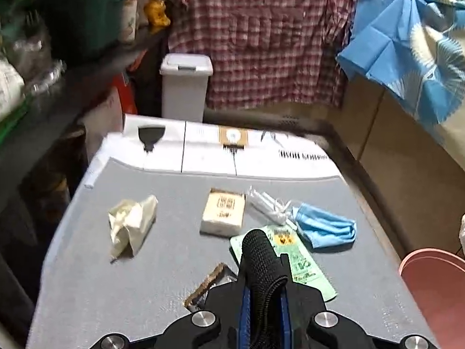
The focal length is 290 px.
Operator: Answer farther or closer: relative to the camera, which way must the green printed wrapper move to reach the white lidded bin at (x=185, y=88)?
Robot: Farther.
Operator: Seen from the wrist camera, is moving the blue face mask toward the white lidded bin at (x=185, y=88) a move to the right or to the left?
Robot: Left.
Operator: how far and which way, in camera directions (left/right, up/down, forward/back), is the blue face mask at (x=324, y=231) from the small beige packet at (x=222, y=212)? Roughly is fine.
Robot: 6 inches right, 1 inch down, 1 inch forward.
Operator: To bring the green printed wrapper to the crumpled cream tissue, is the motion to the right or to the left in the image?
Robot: Left.
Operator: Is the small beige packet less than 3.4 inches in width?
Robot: Yes.
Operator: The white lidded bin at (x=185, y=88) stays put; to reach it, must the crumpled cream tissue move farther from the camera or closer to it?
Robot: Farther.
